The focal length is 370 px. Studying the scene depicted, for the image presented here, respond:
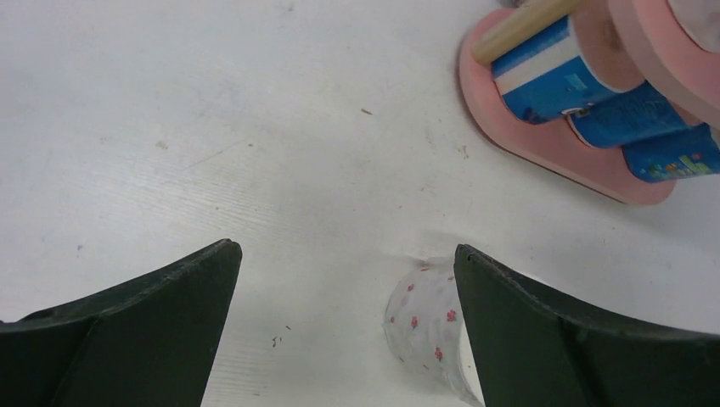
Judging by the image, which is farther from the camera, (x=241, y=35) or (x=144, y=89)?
(x=241, y=35)

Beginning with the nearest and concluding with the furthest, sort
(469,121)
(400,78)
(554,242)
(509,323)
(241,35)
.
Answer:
(509,323) < (241,35) < (400,78) < (469,121) < (554,242)

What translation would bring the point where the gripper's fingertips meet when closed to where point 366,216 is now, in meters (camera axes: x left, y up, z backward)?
(-0.014, 0.008, -0.219)

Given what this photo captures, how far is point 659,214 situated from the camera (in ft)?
1.824

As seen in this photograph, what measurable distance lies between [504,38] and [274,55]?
23.2 cm

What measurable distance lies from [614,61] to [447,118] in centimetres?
16.2

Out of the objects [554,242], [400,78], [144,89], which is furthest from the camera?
[554,242]

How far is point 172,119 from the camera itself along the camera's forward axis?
31.0 centimetres

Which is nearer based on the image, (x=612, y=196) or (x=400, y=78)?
(x=400, y=78)

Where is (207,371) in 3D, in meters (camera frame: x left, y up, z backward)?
(0.050, -0.055, -0.122)

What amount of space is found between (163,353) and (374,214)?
11.38 inches

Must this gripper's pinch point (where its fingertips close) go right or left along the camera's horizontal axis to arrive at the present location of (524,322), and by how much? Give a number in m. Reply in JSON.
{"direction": "right", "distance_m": 0.045}

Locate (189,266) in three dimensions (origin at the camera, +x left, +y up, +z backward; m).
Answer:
(0.050, -0.017, -0.109)

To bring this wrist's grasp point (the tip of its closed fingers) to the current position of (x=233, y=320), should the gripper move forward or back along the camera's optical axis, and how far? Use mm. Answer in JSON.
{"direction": "forward", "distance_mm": 162}

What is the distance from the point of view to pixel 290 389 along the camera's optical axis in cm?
32.3

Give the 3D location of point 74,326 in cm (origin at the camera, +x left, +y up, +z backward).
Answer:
(5.0, -2.1, -6.4)

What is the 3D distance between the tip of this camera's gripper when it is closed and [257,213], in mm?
198

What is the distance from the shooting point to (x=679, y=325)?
0.546 metres

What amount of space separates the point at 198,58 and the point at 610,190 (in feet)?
1.673

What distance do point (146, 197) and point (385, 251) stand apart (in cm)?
22.0

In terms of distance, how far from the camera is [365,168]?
0.374 metres

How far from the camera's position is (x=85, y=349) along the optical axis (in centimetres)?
6.6

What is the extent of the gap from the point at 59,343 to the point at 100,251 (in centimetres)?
26.4

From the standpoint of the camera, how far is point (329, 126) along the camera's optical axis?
36.4cm

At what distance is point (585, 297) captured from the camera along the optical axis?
475mm

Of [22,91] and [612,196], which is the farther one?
[612,196]

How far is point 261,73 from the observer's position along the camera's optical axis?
0.343 metres
